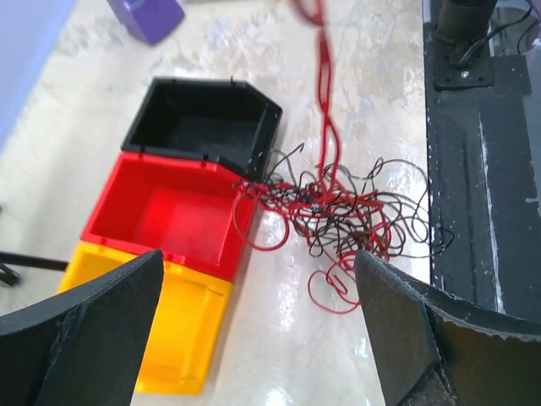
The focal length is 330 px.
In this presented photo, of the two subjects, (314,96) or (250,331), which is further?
(314,96)

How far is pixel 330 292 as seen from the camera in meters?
0.378

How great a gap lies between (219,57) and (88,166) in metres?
0.279

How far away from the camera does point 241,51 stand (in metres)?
0.550

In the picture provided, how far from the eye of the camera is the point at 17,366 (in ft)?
0.209

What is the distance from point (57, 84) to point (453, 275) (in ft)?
2.392

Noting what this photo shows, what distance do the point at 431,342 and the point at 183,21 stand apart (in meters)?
0.684

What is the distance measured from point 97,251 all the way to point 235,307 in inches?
6.68

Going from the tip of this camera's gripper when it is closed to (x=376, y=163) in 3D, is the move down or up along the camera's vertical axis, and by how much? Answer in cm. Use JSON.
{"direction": "up", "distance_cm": 7.9}

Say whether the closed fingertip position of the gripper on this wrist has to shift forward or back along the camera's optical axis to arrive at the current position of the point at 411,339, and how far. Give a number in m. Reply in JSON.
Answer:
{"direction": "back", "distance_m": 0.058}

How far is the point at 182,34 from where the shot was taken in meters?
0.596

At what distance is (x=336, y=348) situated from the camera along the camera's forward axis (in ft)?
1.162

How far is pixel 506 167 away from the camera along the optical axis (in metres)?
0.382

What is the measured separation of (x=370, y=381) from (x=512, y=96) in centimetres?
38.7

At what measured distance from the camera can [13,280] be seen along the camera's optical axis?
45.4 centimetres

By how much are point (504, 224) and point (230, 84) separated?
0.362 meters

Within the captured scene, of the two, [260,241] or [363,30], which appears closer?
[260,241]

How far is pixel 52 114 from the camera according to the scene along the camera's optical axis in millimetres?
587

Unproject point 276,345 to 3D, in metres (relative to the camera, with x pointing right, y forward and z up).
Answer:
(0.001, 0.367, -0.156)

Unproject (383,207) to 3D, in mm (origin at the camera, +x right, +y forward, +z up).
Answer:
(131, 400, -2)

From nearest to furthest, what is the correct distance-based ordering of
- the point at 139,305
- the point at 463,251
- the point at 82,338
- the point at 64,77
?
the point at 82,338 → the point at 139,305 → the point at 463,251 → the point at 64,77

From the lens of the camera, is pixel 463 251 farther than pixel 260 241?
No

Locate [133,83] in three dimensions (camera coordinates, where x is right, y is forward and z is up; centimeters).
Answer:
(-24.9, 57.3, 21.5)

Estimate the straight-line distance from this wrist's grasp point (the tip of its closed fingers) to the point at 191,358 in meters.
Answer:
0.243

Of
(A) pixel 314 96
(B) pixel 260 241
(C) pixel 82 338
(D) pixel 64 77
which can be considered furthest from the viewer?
(D) pixel 64 77

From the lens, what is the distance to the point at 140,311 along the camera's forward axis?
12.2 cm

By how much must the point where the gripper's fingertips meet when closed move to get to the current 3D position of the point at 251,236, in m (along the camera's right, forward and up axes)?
(-0.023, 0.274, -0.015)
